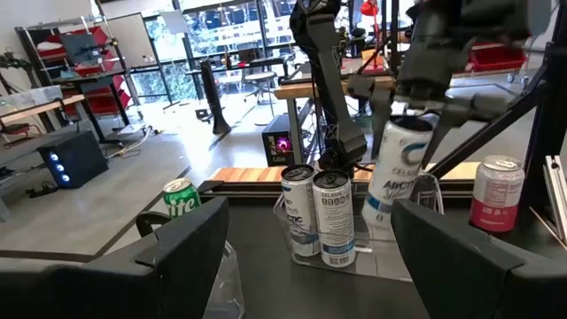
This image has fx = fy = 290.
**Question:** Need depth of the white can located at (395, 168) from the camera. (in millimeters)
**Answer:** 362 millimeters, roughly.

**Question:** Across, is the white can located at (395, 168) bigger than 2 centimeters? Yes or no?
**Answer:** yes

